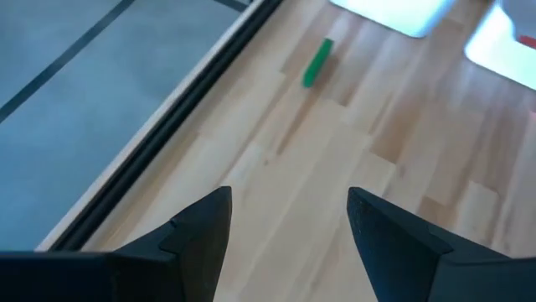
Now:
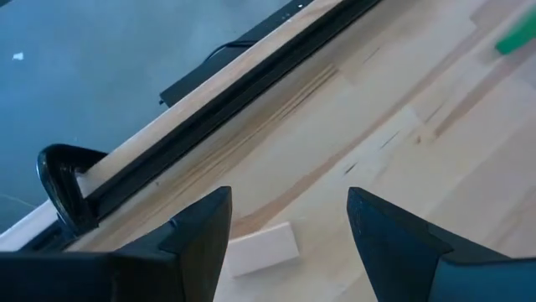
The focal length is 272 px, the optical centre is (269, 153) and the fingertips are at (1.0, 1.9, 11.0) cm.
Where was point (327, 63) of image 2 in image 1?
[188, 131]
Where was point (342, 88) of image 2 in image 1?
[203, 144]
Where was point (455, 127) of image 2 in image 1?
[289, 145]
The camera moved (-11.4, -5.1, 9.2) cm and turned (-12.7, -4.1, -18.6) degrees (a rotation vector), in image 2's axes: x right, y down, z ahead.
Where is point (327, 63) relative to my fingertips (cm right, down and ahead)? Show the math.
Match in image 1: (188, 131)
Lens distortion: small
Corrected for the turn = (188, 131) rotated by (12.7, 4.1, 18.6) degrees = (226, 47)
Disparity in x = 226 - 327 = -101 px
Pixels from centre = 226 - 269 = -43 px
Depth = (focal length · move right - pixels from centre · move ahead) / disparity = (272 · (-11.4) - (-43) · 9.2) / (-101) = (-3100.8 - (-395.6)) / (-101) = -2705.2 / (-101) = 26.8 cm
Right of the camera = (x - centre x) · depth / focal length = (327 - 269) · 26.8 / 272 = 5.7 cm
Down from the camera = (y - centre y) · depth / focal length = (63 - 153) · 26.8 / 272 = -8.9 cm
From the fingertips = (right, down, depth) - fingertips = (5.7, -8.9, 26.8) - (1.0, 1.9, 11.0) = (4.7, -10.8, 15.8) cm
Between the fingers? no
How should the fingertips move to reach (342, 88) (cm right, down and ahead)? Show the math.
Match in image 1: (203, 144)
Lens distortion: small
Corrected for the turn = (203, 144) rotated by (12.7, 4.1, 18.6) degrees = (237, 65)
Disparity in x = 237 - 342 = -105 px
Pixels from centre = 237 - 269 = -32 px
Depth = (focal length · move right - pixels from centre · move ahead) / disparity = (272 · (-11.4) - (-32) · 9.2) / (-105) = (-3100.8 - (-294.4)) / (-105) = -2806.4 / (-105) = 26.7 cm
Right of the camera = (x - centre x) · depth / focal length = (342 - 269) · 26.7 / 272 = 7.2 cm
Down from the camera = (y - centre y) · depth / focal length = (88 - 153) · 26.7 / 272 = -6.4 cm
From the fingertips = (right, down, depth) - fingertips = (7.2, -6.4, 26.7) - (1.0, 1.9, 11.0) = (6.2, -8.3, 15.7) cm
Between the fingers? no
